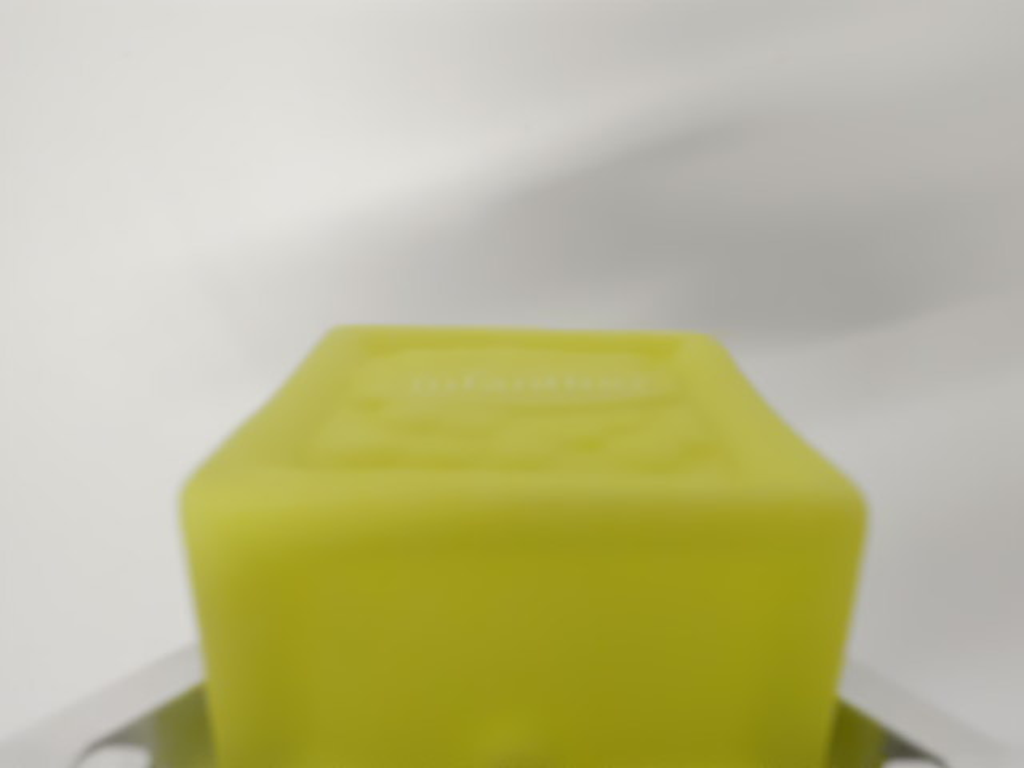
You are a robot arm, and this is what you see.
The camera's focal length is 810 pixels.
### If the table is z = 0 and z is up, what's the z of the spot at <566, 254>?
It's 0 millimeters up.

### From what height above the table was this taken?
The camera is at 236 millimeters.

